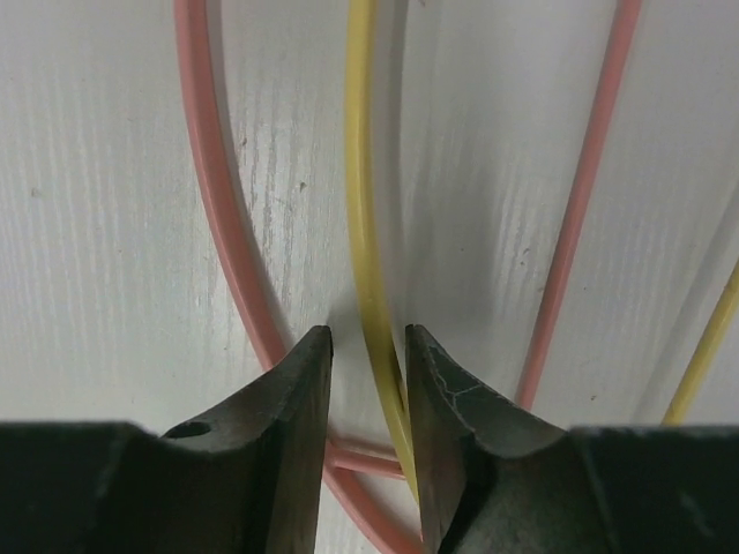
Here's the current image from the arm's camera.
[request] Is the point at (185, 199) less than 10 in away from where the picture was taken?
[reply] yes
[request] What's the depth to the point at (318, 210)? Measure in inches.
[reply] ~5.7 in
[request] Can you tell how far the point at (682, 263) is from the camera? Measure in inches.
[reply] ~5.4 in
[request] For this image, determine the depth of the point at (67, 119). Measure in inches.
[reply] ~5.8 in
